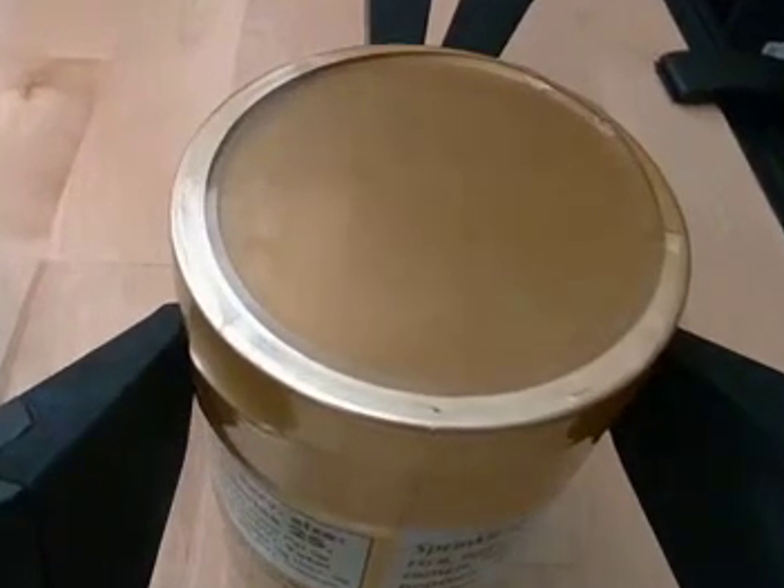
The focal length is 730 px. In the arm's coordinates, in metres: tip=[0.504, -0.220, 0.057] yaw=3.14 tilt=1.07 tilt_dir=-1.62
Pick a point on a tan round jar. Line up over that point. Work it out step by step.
Tan round jar: pixel (434, 249)
Spot straight below the gripper: (390, 347)
Gap right in the picture ~ 0.000 m
Gap up in the picture ~ -0.007 m (measured parallel to the ground, though from here the point appears above the landing spot)
Picture right, in the arm's axes = (cos(yaw), sin(yaw)) = (cos(3.14), sin(3.14)) = (-1.000, 0.002)
Picture up, in the arm's axes = (-sin(yaw), cos(yaw)) = (-0.002, -1.000)
Move = gap right * picture right + gap up * picture up = 0.000 * (-1.000, 0.002) + (-0.007) * (-0.002, -1.000) = (0.000, 0.007) m
New position = tip + move = (0.504, -0.220) + (0.000, 0.007) = (0.504, -0.213) m
Length of the move = sqrt(0.000**2 + 0.007**2) = 0.007 m
Lined up already (within 0.02 m)? 0.007 < 0.02, so yes
